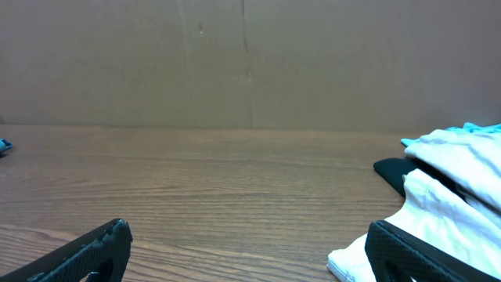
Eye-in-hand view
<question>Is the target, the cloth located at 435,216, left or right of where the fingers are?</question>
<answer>right</answer>
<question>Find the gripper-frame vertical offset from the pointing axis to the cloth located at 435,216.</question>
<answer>down 14.0 centimetres</answer>
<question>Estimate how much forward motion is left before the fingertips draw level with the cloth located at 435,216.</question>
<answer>approx. 16.9 centimetres</answer>
